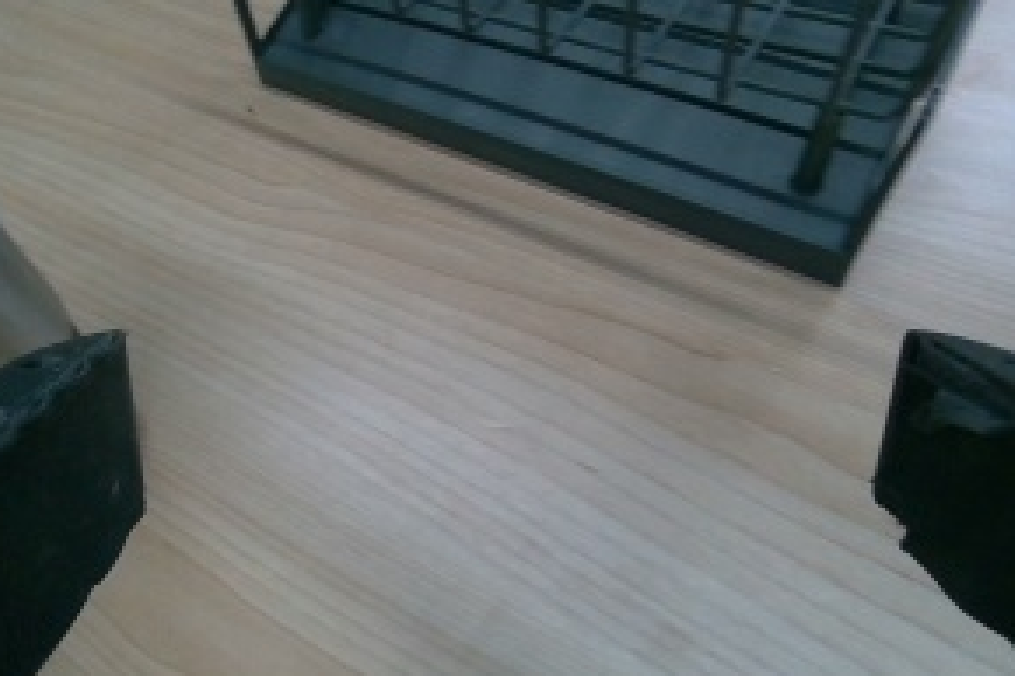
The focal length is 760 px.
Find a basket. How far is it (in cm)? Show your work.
Position in the image: (673, 47)
Opposite edges: (274, 85), (939, 85)
Size in pixels = 939 − 274 = 665 px
True size ≈ 22.9 cm
Distance from the camera = focal length × true size / size in pixels = 760 × 22.9 / 665 = 26.2 cm
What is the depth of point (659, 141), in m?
0.239
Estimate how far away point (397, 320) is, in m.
0.232
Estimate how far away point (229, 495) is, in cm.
20.3
